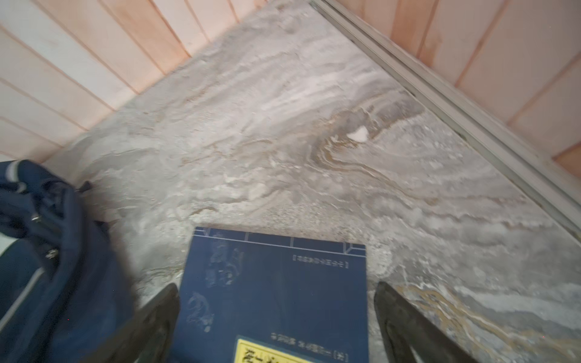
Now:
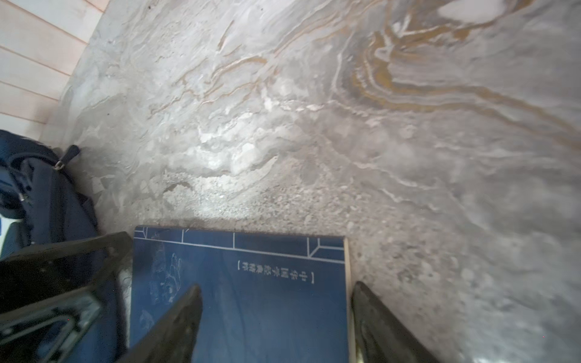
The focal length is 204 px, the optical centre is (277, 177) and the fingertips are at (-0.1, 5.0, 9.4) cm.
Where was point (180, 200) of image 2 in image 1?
[205, 219]
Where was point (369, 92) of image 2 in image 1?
[323, 162]
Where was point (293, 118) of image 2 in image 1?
[287, 171]
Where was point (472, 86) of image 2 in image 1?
[360, 163]
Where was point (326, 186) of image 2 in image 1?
[305, 204]
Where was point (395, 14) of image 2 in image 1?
[332, 133]
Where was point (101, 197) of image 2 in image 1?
[116, 224]
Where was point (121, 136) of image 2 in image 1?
[149, 177]
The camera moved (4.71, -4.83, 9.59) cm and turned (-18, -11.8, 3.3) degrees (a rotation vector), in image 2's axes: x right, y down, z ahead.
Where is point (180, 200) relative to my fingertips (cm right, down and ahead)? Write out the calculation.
Same point in image 1: (205, 219)
Lens distortion: small
Corrected for the turn = (205, 219) rotated by (18, 11.8, -3.3) degrees = (251, 156)
Disparity in x = 251 - 180 = 71 px
Pixels from centre = 251 - 277 = -26 px
Depth = (focal length * move right - pixels from centre * move ahead) / disparity = (204 * 4.71 - (-26) * 9.59) / 71 = (960.84 - (-249.34)) / 71 = 1210.18 / 71 = 17.0 cm
Right of the camera = (x - centre x) * depth / focal length = (180 - 277) * 17.0 / 204 = -8.1 cm
Down from the camera = (y - centre y) * depth / focal length = (200 - 177) * 17.0 / 204 = 1.9 cm
Offset = (right, down, depth) - fingertips = (-8.1, 1.9, 17.0) - (-0.1, 5.0, 9.4) = (-8.0, -3.1, 7.6) cm
If I closed now, would that point be between the fingertips? no
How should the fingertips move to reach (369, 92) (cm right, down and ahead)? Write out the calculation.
Same point in image 1: (323, 162)
Lens distortion: small
Corrected for the turn = (323, 162) rotated by (18, 11.8, -3.3) degrees = (373, 85)
Disparity in y = 85 - 92 = -7 px, too small to triangulate
Estimated depth: about 10.2 cm
Right of the camera: about 4.7 cm
Down from the camera: about -4.0 cm
Offset = (right, down, depth) - fingertips = (4.7, -4.0, 10.2) - (-0.1, 5.0, 9.4) = (4.8, -9.0, 0.8) cm
If I closed now, would that point be between the fingertips? no
